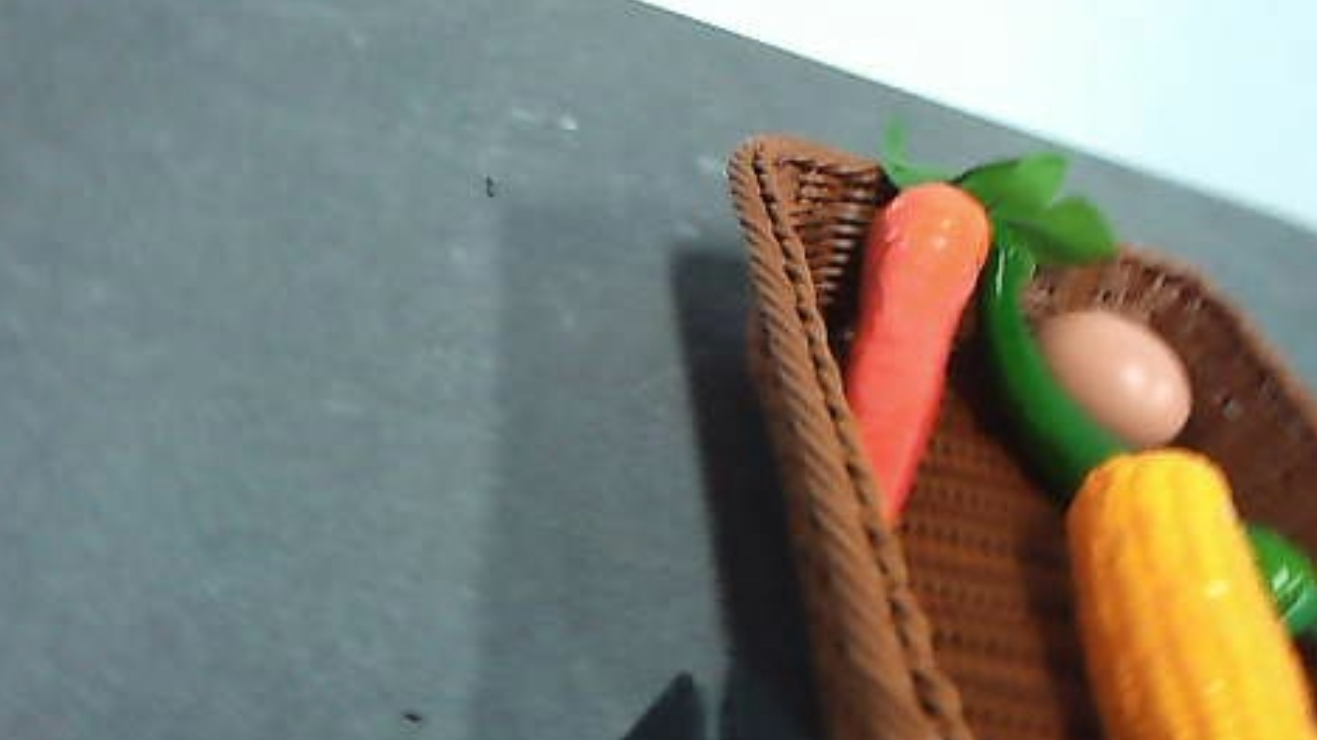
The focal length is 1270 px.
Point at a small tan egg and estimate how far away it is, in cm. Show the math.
Position in the image: (1112, 372)
Edge pixels: (1061, 312), (1180, 432)
Apparent size = √((1180 - 1061)² + (432 - 312)²) = 169 px
True size ≈ 5.7 cm
Depth = focal length · true size / apparent size = 1270 · 5.7 / 169 = 42.8 cm
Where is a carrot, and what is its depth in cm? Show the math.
Position in the image: (910, 322)
Edge pixels: (856, 334), (947, 362)
Apparent size = √((947 - 856)² + (362 - 334)²) = 95 px
True size ≈ 3.0 cm
Depth = focal length · true size / apparent size = 1270 · 3.0 / 95 = 40.1 cm
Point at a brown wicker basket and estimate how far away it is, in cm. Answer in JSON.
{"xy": [840, 572], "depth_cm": 25.4}
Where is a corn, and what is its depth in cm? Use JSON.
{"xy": [1205, 679], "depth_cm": 28.5}
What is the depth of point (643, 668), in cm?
30.2
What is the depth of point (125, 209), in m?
0.38
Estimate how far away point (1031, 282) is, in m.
0.45
